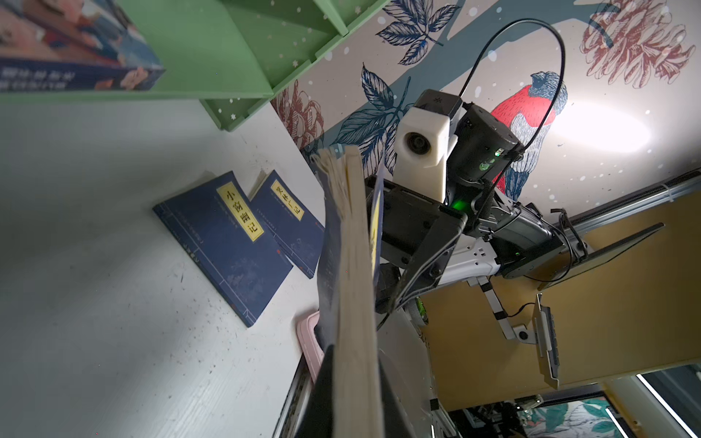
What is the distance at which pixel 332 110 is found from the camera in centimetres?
72.5

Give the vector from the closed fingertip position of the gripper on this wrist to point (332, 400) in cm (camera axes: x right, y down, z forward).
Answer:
(-0.4, -0.4, -2.8)

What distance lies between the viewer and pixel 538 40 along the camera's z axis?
22.48 inches

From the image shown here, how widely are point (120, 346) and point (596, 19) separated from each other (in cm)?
95.4

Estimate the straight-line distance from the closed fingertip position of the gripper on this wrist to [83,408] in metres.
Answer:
0.23

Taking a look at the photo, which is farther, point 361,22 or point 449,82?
point 449,82

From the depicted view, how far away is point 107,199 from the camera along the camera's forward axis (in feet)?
0.83

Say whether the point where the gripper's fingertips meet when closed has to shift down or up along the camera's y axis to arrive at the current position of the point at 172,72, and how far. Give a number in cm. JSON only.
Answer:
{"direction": "up", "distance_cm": 17.5}

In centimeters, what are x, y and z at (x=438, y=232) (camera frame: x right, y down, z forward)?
(7.2, 1.4, 19.8)

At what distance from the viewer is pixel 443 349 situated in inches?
40.27

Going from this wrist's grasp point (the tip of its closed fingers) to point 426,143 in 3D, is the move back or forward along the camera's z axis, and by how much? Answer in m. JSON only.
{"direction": "forward", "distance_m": 0.091}

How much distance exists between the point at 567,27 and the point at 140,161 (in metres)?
0.85

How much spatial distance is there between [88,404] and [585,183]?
39.60 inches

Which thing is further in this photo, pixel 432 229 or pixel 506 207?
pixel 506 207

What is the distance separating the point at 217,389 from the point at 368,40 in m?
0.73

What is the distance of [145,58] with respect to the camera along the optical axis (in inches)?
6.93

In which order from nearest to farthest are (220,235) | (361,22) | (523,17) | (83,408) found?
1. (83,408)
2. (220,235)
3. (361,22)
4. (523,17)

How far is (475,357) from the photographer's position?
1002 mm

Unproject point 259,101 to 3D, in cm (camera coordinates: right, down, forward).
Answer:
(-15.5, -18.2, 42.8)

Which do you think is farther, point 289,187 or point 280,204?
point 289,187

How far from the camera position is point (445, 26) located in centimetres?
59.6

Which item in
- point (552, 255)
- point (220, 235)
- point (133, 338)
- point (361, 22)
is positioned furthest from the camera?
point (552, 255)

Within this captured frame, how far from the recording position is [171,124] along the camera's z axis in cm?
36.6

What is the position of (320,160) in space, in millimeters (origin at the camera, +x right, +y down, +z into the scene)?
(-13, -23, 113)

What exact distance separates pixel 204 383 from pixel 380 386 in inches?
10.93

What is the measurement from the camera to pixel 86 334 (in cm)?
20.1

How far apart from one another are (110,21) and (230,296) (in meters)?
0.27
